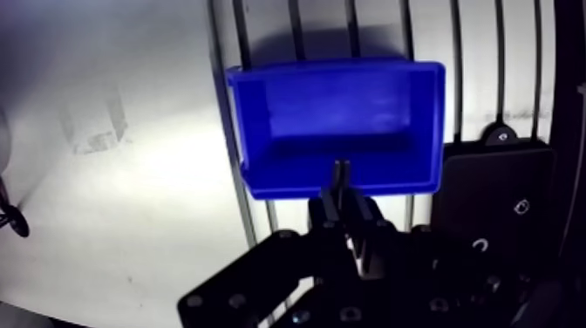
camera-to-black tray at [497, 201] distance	31.6cm.
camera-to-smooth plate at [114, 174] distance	35.4cm.
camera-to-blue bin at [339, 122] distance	31.0cm.
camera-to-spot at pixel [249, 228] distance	37.1cm.
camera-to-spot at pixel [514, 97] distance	27.5cm.
